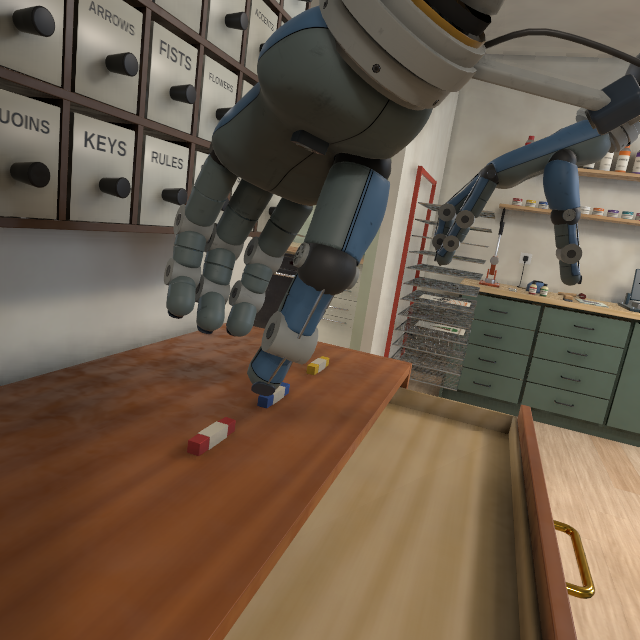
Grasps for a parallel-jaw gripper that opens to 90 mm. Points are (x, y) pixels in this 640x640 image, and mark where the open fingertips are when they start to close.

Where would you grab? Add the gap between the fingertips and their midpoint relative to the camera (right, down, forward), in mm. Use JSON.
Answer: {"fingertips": [[184, 432], [234, 449]], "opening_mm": 60, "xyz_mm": [-115, 125, 501]}

